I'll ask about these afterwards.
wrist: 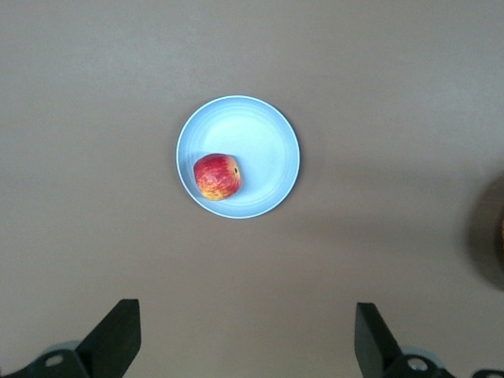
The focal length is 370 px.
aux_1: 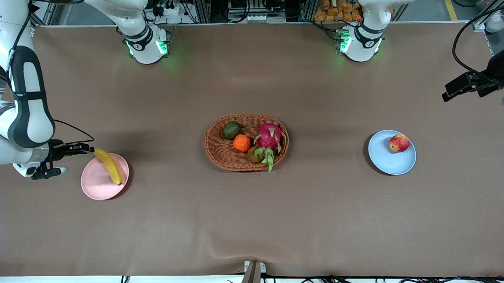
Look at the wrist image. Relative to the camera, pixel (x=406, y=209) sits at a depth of 0.618m.
